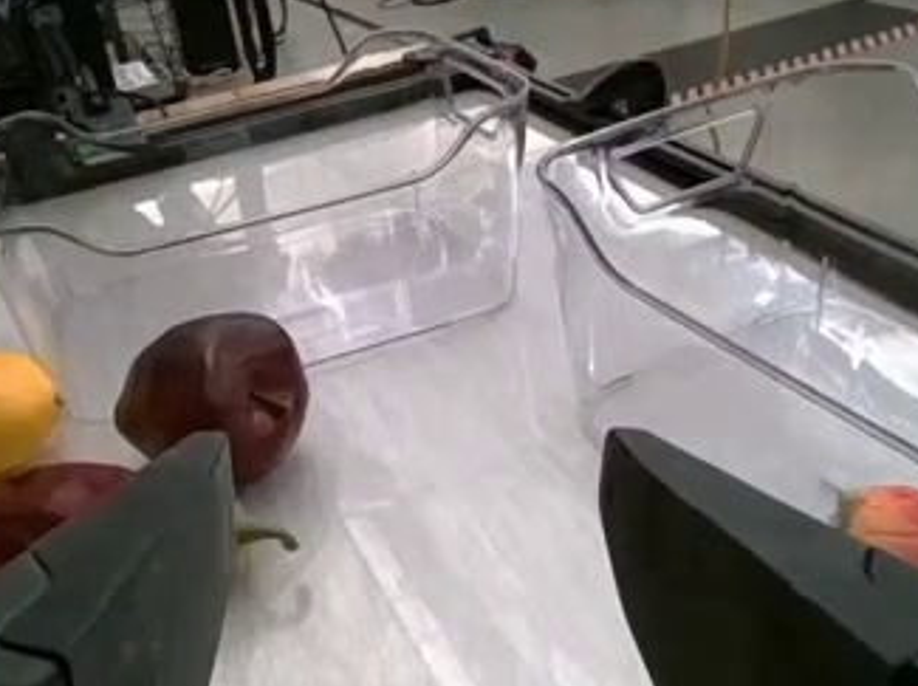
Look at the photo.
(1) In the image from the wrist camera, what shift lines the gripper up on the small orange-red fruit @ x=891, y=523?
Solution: right 6.5 inches; down 4.1 inches
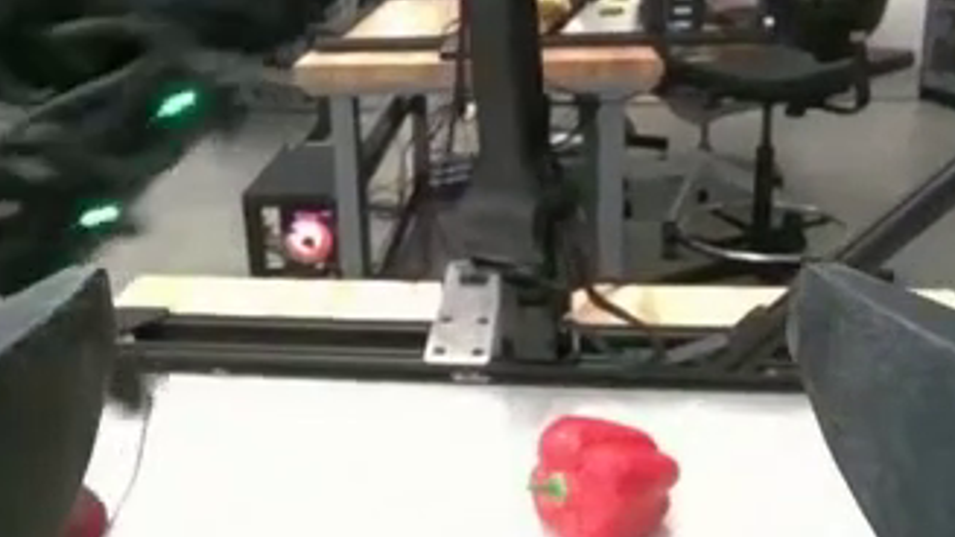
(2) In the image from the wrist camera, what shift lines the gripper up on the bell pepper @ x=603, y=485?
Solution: right 4.6 inches; down 11.5 inches
